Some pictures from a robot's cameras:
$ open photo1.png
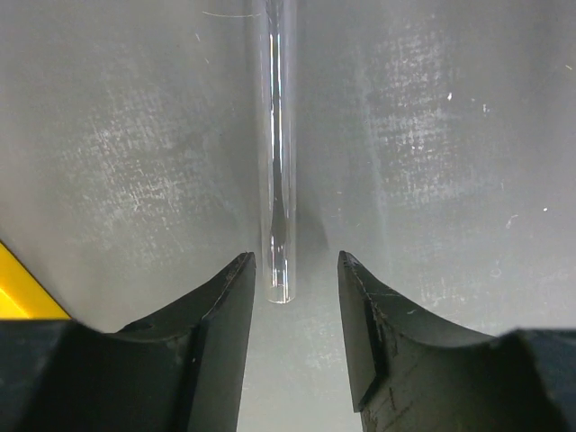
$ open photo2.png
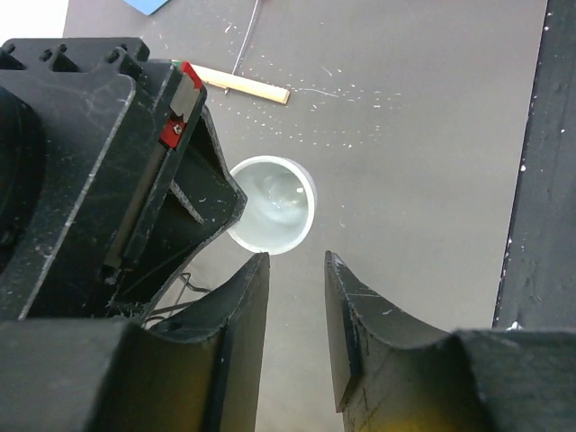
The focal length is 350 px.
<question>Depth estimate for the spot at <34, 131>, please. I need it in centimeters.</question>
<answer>6.4 cm or so.</answer>
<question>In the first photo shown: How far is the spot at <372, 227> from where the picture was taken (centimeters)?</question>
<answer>Around 16.2 cm.</answer>
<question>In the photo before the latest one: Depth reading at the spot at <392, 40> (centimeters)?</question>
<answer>Looks like 13.3 cm.</answer>
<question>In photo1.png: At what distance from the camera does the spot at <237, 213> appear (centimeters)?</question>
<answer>The spot at <237, 213> sits about 15.7 cm away.</answer>
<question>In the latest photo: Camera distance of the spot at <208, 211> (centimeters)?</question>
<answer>About 13.8 cm.</answer>
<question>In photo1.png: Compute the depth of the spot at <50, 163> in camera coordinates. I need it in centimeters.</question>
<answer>Its depth is about 14.5 cm.</answer>
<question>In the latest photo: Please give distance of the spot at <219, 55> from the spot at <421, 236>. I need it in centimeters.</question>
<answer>Approximately 30.7 cm.</answer>
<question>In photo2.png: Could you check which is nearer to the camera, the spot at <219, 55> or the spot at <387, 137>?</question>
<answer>The closer one is the spot at <387, 137>.</answer>
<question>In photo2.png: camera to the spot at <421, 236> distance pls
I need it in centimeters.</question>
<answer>About 28.2 cm from the camera.</answer>
